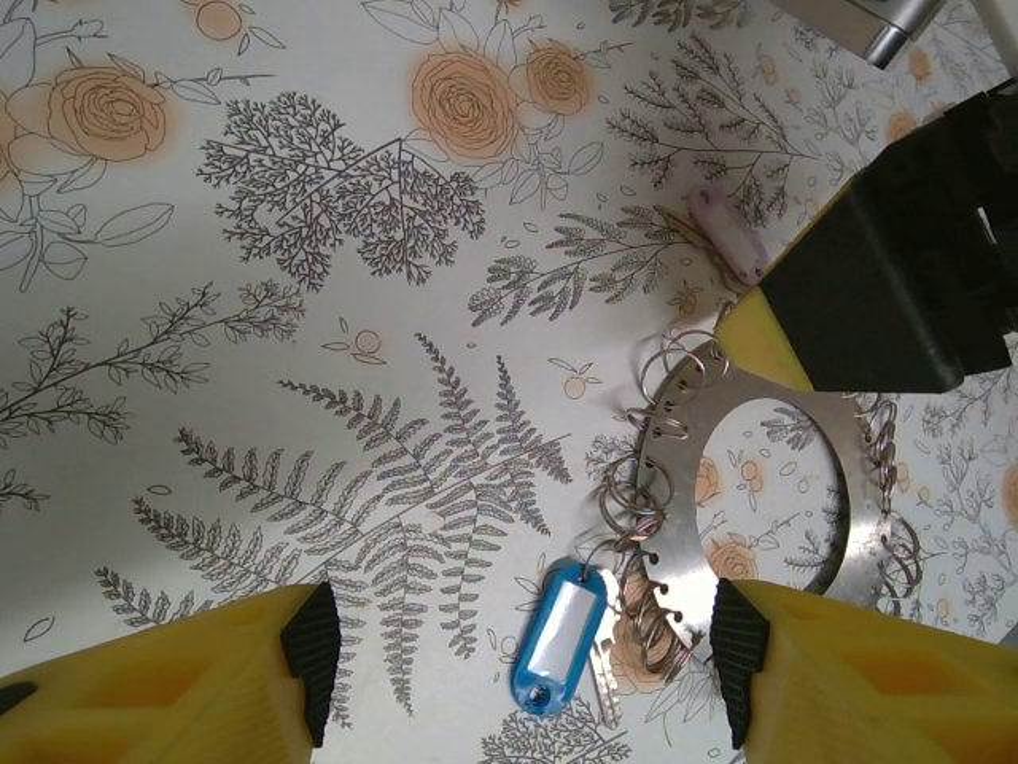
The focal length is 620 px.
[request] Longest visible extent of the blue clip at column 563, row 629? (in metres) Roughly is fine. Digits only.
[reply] 0.05
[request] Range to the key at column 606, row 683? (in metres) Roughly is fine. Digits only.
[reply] 0.21
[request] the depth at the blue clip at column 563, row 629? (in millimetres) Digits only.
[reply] 202
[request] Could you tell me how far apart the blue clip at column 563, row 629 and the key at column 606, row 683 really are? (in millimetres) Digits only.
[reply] 26
